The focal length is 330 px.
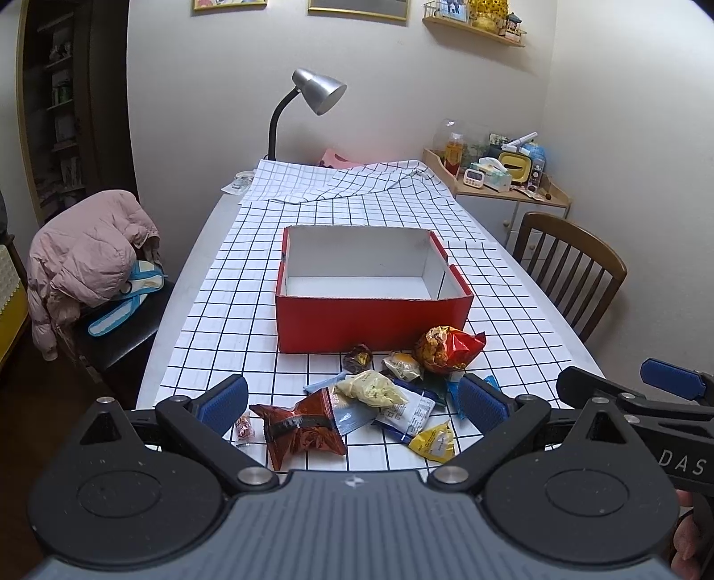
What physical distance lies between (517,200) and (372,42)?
0.841 metres

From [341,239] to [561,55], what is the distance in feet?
4.775

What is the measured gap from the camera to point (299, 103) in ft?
3.713

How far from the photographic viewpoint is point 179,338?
0.486 meters

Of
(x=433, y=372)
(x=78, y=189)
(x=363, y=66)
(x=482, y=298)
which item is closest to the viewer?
(x=433, y=372)

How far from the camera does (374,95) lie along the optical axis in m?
1.153

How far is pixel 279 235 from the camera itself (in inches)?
30.68

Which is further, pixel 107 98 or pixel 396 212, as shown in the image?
pixel 107 98

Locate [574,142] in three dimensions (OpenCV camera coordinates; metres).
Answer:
(0.959, -0.674, 1.103)

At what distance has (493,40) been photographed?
40.36 inches

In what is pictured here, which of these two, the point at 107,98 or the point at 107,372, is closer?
the point at 107,372

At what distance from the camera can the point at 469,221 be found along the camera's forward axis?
3.110 feet

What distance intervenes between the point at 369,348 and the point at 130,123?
4.371 ft

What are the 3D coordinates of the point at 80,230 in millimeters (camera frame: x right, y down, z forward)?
(-909, -223, 824)

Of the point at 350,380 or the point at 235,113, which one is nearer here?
the point at 350,380

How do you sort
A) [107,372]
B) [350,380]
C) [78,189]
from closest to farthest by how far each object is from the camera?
[350,380] < [107,372] < [78,189]

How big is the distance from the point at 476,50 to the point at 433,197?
2.473 feet

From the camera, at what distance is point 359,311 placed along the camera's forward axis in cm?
44.3

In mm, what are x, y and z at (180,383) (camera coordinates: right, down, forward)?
(-244, 121, 417)

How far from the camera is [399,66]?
108.6cm

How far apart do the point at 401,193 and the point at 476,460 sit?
3.603ft

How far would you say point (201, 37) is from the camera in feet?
2.882

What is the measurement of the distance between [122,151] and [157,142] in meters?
1.403
